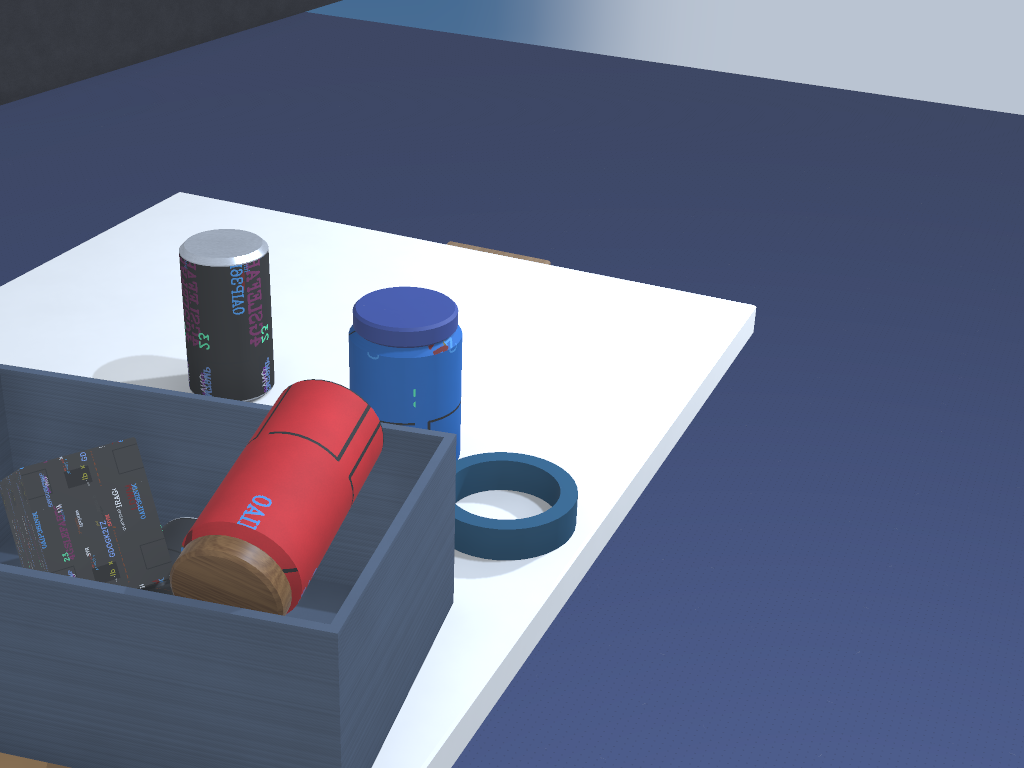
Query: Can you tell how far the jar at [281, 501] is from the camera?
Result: Approximately 751mm.
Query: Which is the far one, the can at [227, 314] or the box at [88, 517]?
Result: The can.
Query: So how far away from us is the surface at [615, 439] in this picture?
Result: Approximately 1120mm.
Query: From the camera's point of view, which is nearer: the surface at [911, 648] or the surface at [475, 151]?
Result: The surface at [911, 648].
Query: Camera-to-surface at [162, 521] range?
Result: Approximately 951mm.
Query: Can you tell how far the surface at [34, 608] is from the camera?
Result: Approximately 743mm.
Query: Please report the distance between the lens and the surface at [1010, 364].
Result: Approximately 3174mm.
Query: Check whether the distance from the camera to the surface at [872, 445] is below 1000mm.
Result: No.
